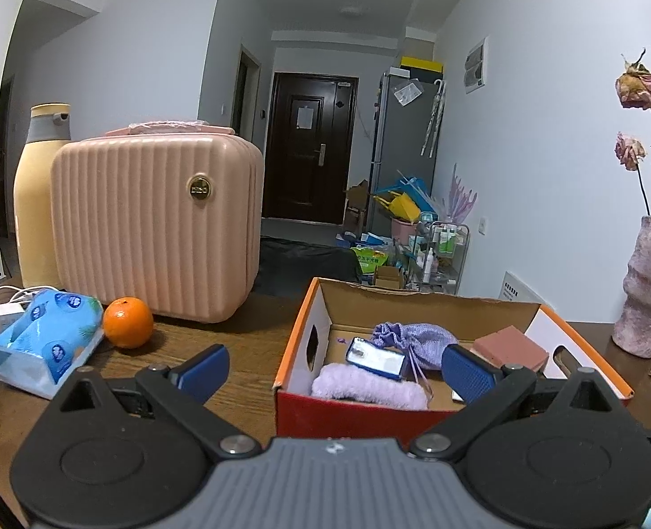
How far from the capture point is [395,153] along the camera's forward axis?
2.73 m

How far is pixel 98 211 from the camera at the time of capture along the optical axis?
34.6 centimetres

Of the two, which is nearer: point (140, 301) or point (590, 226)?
point (140, 301)

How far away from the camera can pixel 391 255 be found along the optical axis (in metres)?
2.61

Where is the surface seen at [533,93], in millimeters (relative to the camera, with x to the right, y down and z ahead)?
(913, -761, 1124)

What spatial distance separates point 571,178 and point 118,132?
127.1 cm

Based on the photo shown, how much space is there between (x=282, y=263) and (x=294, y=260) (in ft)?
0.16

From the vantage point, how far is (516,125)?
130.3 centimetres

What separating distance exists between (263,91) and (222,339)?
4.20 metres

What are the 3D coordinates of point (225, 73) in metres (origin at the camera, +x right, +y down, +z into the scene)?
(-0.930, -1.737, 2.599)

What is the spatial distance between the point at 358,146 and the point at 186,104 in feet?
8.76

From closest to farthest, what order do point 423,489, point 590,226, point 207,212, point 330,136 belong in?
point 423,489 → point 207,212 → point 590,226 → point 330,136

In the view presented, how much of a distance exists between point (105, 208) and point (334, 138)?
14.330 feet

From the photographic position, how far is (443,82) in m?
2.49

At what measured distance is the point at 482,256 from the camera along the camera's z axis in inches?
64.73

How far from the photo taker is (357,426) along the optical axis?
0.21 meters

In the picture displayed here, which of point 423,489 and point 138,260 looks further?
point 138,260

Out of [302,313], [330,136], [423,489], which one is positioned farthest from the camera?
[330,136]

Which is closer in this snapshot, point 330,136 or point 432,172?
point 432,172

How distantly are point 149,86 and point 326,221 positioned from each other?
10.071 feet

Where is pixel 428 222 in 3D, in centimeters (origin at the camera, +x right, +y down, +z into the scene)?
(65.1, -26.9, 203.7)

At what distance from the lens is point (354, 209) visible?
4272 millimetres

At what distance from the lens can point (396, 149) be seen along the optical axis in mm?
2720
